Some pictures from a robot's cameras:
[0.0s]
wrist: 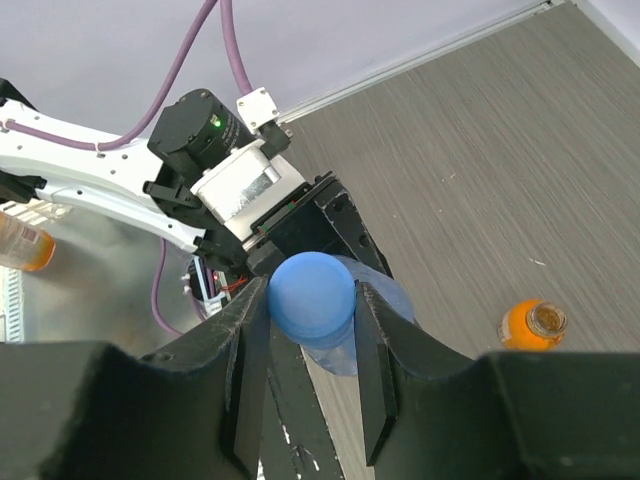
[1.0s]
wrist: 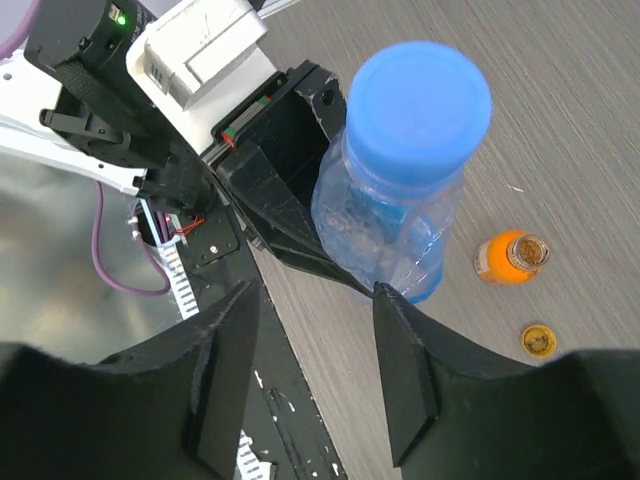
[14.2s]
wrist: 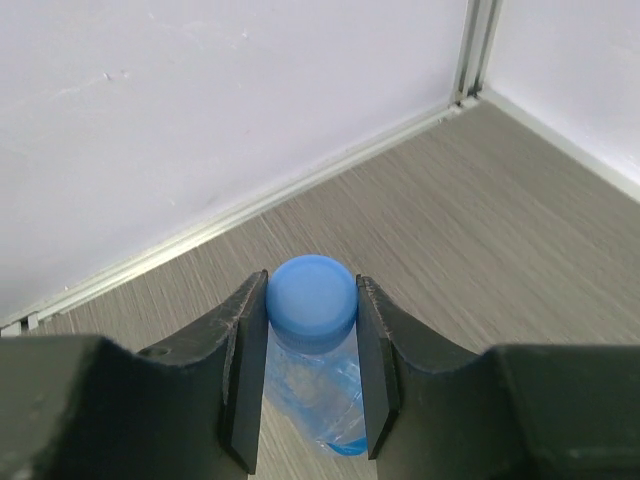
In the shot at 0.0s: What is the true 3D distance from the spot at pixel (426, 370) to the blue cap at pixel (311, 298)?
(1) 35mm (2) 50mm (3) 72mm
3

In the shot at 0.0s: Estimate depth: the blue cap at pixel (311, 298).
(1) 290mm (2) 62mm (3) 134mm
3

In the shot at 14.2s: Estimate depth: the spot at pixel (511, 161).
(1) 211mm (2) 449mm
2

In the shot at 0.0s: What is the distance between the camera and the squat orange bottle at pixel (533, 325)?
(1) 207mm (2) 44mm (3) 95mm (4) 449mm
4

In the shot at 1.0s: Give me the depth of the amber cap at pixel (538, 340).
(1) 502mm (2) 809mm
1

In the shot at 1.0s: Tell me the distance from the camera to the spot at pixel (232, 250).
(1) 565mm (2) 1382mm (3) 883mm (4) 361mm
1

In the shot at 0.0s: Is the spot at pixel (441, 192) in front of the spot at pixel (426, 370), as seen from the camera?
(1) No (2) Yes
1

